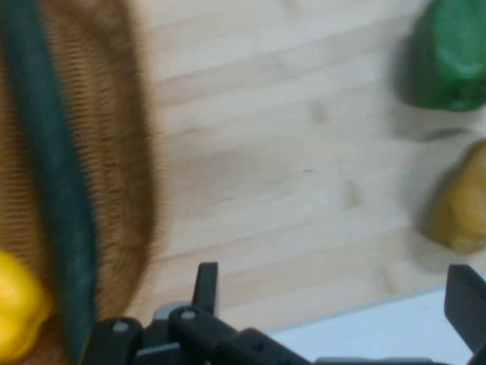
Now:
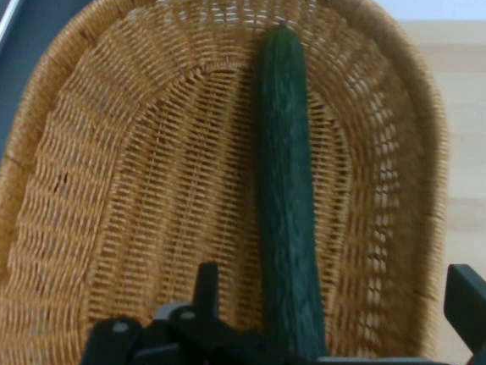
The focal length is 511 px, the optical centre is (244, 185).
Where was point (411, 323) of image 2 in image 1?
[153, 163]
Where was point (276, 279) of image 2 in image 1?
[42, 167]
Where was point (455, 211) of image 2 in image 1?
[201, 80]
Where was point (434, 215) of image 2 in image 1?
[143, 70]
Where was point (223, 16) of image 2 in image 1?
out of view
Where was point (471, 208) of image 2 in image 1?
[213, 75]
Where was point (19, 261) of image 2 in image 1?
out of view
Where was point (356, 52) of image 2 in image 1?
out of view
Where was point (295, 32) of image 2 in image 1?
out of view
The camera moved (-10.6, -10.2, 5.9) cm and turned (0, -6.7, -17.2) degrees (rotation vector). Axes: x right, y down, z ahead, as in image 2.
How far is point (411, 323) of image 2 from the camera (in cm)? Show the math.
Match in image 1: (153, 163)
Lens distortion: small
With the camera's turn undone = (153, 163) rotated by (0, 6.7, 17.2) degrees = (223, 147)
Shift in x = 223 − 411 = -188 px
Pixels from centre = 223 − 244 = -21 px
Depth = (focal length × move right − pixels from centre × move ahead) / shift = (511 × (-10.6) − (-21) × 5.9) / (-188) = (-5416.6 − (-123.9)) / (-188) = -5292.7 / (-188) = 28.2 cm
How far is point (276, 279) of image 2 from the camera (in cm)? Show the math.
Match in image 1: (42, 167)
Lens distortion: small
With the camera's turn undone = (42, 167) rotated by (0, 6.7, 17.2) degrees = (121, 120)
Shift in y = 120 − 279 = -159 px
Pixels from centre = 120 − 185 = -65 px
Depth = (focal length × move down − pixels from centre × move ahead) / shift = (511 × (-10.2) − (-65) × 5.9) / (-159) = (-5212.2 − (-383.5)) / (-159) = -4828.7 / (-159) = 30.4 cm
